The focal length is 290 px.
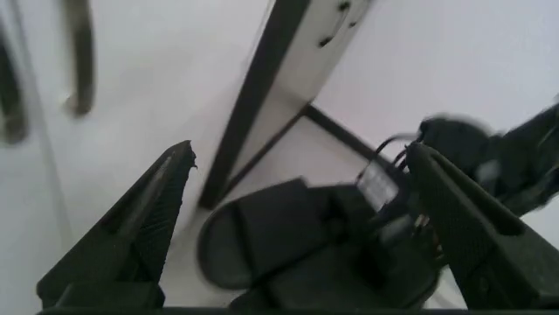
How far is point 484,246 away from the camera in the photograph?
7.8 cm

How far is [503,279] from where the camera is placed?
7.1 centimetres

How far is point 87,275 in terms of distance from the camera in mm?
65

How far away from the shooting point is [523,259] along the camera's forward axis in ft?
0.228

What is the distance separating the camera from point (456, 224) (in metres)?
0.091

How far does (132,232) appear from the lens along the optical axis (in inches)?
2.99

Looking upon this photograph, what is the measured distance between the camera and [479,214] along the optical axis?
8.3 centimetres
